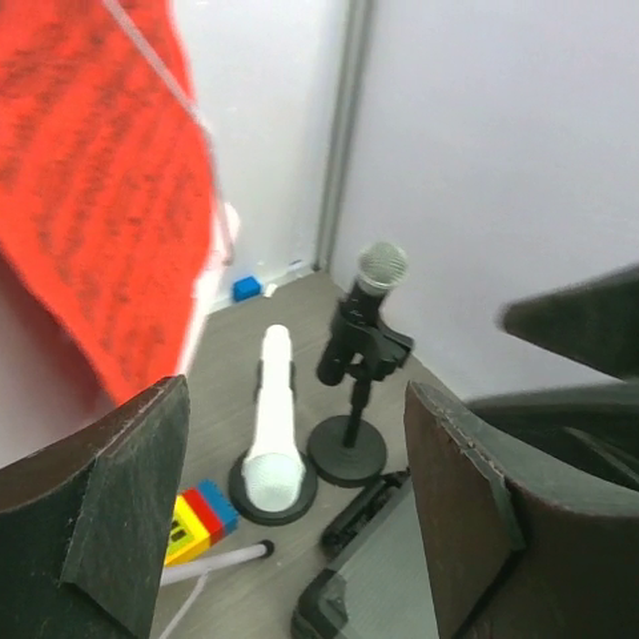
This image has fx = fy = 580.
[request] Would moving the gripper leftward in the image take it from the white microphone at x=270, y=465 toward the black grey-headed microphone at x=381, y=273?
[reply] no
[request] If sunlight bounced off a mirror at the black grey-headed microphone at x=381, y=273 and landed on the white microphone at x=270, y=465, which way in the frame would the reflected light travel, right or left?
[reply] left
